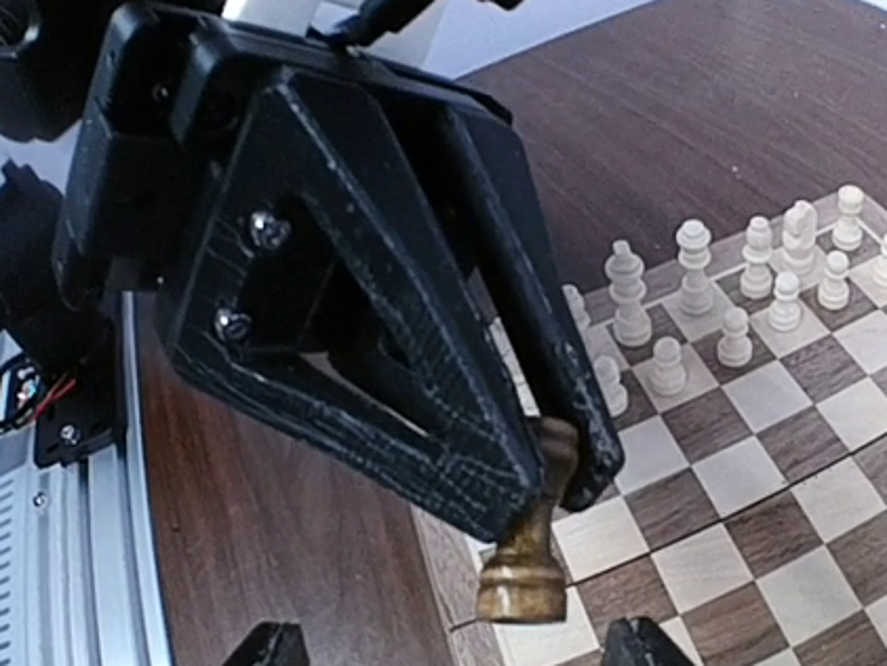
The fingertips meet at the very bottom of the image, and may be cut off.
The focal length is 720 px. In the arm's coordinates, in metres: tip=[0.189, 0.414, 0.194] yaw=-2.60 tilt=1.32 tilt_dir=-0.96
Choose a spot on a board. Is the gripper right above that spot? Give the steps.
Board: at (858, 521)
Spot straight below the gripper: below the picture
Error right in the picture ≈ 0.117 m
Error up in the picture ≈ 0.081 m
Picture right, in the arm's axes = (cos(yaw), sin(yaw)) = (cos(-2.60), sin(-2.60)) = (-0.857, -0.516)
Picture up, in the arm's axes = (-sin(yaw), cos(yaw)) = (0.516, -0.857)
Move = error right × picture right + error up × picture up = 0.117 × (-0.857, -0.516) + 0.081 × (0.516, -0.857) = (-0.058, -0.130) m
Goal = tip + move = (0.189, 0.414) + (-0.058, -0.130) = (0.131, 0.284) m
Length of the move = √((-0.058)² + (-0.130)²) = 0.142 m
Lined up (within 0.02 m)? 0.142 ≥ 0.02, so no
